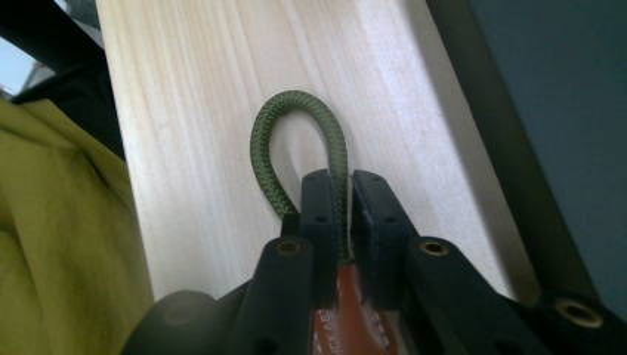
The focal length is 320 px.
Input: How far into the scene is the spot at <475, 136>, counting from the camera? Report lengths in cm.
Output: about 11.1 cm
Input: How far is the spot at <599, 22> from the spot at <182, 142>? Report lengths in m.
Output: about 0.155 m
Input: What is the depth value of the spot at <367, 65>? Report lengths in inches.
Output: about 4.8 in
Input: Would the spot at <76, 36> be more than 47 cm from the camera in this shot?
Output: no
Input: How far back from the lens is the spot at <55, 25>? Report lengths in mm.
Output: about 309 mm
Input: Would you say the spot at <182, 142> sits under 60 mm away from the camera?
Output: no
